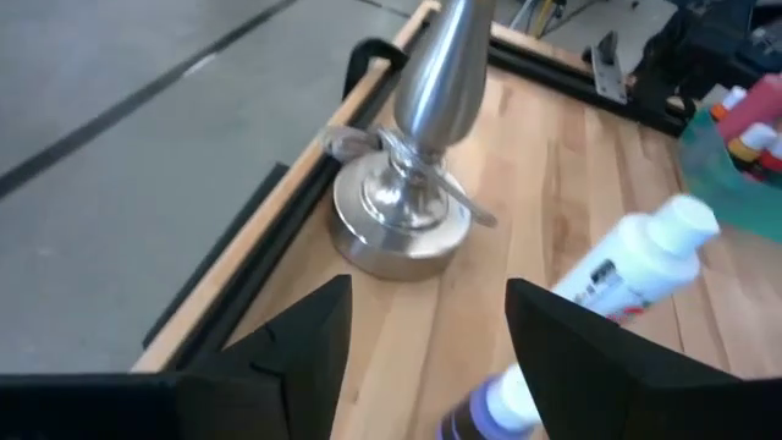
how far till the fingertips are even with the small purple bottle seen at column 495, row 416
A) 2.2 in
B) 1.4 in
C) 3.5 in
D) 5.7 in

A

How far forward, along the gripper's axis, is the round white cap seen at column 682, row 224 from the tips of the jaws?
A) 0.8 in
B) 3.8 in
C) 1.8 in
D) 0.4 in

B

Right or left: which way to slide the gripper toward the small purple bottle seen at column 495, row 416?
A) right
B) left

A

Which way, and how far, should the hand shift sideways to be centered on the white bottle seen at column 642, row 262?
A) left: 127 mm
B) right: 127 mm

B

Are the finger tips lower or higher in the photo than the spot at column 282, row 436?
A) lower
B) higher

B

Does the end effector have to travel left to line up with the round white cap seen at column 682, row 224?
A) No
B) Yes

A

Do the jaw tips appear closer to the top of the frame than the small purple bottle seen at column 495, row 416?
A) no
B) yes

B

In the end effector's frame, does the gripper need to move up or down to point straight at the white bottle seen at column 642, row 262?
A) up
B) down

B

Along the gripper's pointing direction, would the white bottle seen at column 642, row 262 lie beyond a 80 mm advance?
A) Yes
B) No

A

